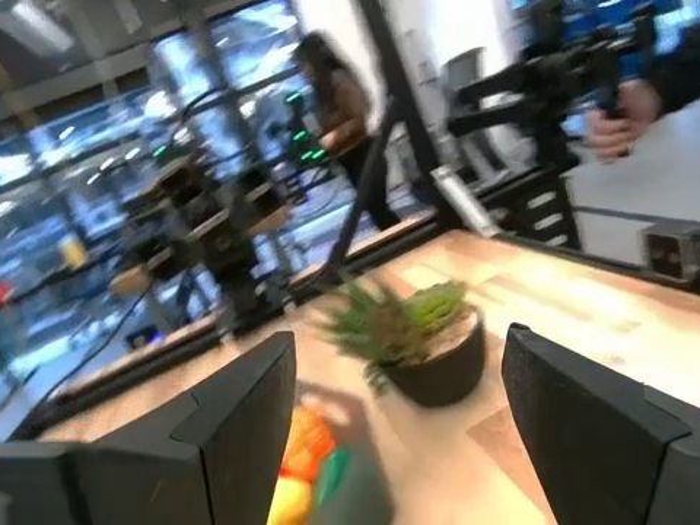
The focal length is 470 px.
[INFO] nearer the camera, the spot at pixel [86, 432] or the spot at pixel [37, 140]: the spot at pixel [86, 432]
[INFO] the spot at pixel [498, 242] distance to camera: 0.68m
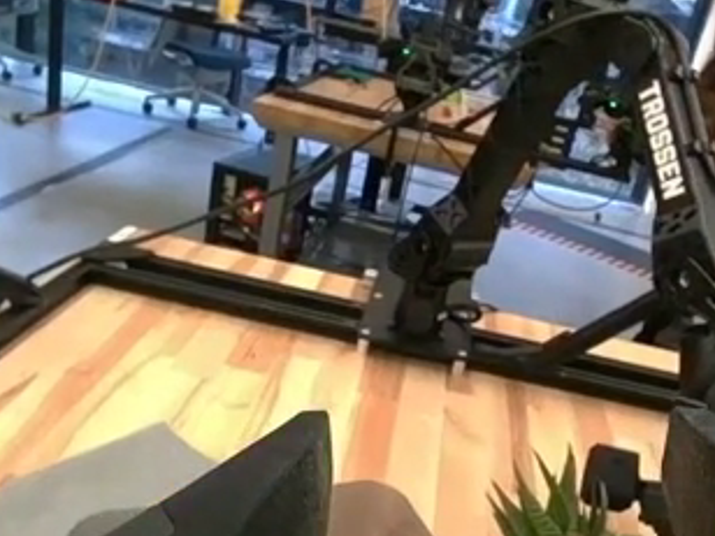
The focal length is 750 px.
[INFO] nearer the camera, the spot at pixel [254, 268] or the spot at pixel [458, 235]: the spot at pixel [458, 235]
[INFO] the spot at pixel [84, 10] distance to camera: 4.68m
